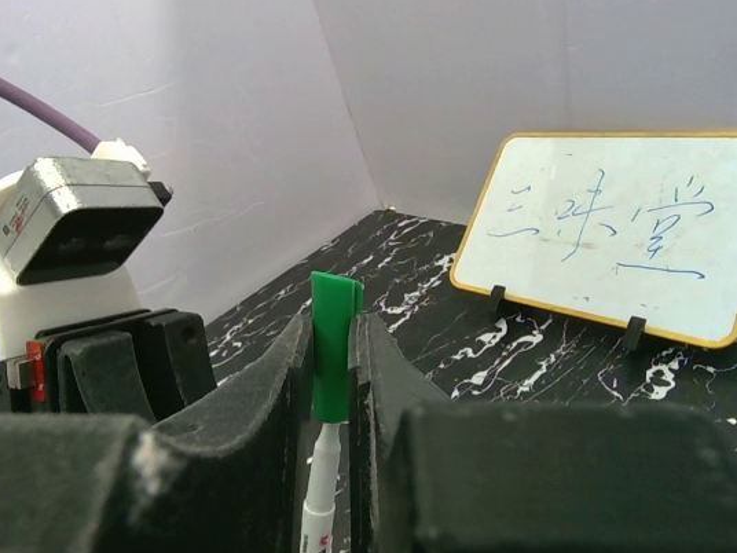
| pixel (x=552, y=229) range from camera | 587 mm |
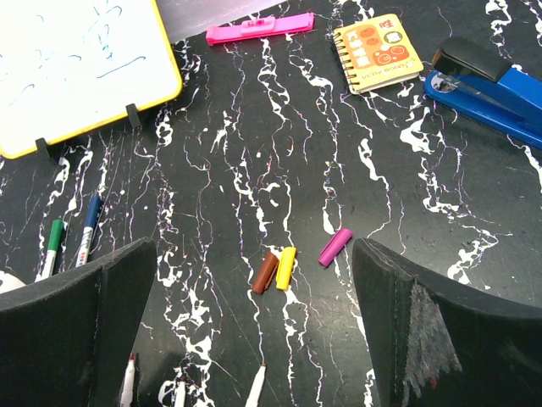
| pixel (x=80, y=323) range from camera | 86 mm |
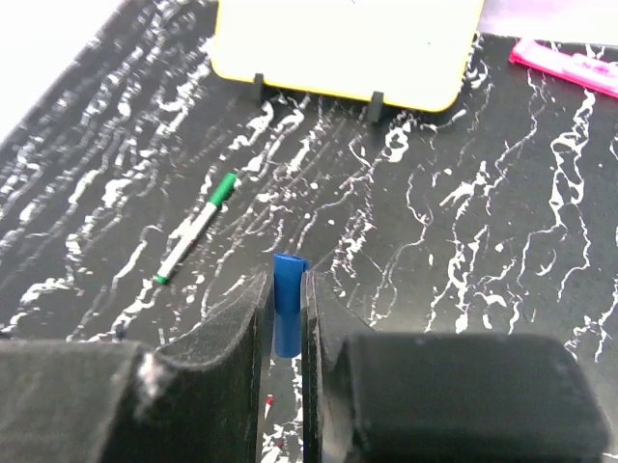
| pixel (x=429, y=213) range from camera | 360 mm |
